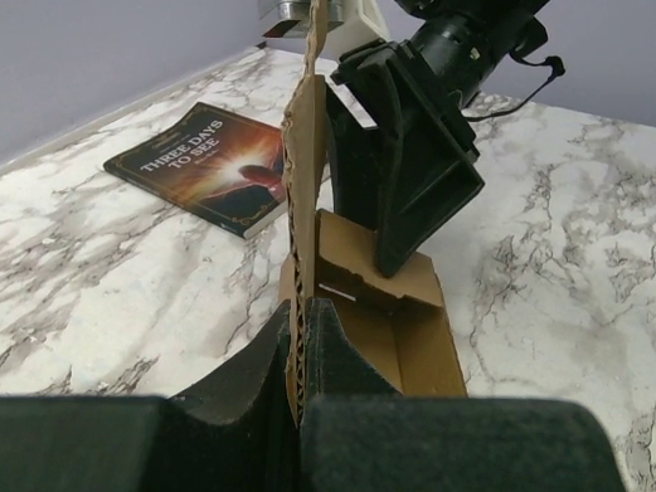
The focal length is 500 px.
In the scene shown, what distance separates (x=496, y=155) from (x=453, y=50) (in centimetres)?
27.0

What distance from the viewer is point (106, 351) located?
34.2cm

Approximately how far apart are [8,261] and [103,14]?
0.354 meters

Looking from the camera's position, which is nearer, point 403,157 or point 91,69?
point 403,157

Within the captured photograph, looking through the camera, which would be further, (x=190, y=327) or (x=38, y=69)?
(x=38, y=69)

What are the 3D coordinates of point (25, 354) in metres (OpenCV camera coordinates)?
(-0.211, 0.075, 0.341)

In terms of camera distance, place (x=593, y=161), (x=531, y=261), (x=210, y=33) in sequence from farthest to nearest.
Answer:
(x=210, y=33)
(x=593, y=161)
(x=531, y=261)

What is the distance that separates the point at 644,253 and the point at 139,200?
0.460 metres

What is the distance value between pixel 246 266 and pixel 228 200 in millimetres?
86

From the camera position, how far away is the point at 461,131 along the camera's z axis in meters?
0.291

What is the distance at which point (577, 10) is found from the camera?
0.598 m

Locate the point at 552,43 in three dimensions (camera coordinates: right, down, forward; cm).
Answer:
(28.8, -26.0, 63.0)

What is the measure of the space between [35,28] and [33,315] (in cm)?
35.8

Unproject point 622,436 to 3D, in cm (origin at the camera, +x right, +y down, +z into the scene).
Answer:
(17.4, 11.2, 28.7)

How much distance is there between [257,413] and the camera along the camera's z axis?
0.067 meters

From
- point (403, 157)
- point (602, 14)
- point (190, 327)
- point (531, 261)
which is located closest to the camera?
point (403, 157)

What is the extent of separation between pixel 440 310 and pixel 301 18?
0.189m

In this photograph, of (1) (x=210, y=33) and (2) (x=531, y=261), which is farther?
(1) (x=210, y=33)

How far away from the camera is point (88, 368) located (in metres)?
0.330

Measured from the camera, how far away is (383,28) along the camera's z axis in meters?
0.284

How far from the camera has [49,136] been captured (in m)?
0.591

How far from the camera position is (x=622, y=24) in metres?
0.584

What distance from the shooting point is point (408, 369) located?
30.2cm
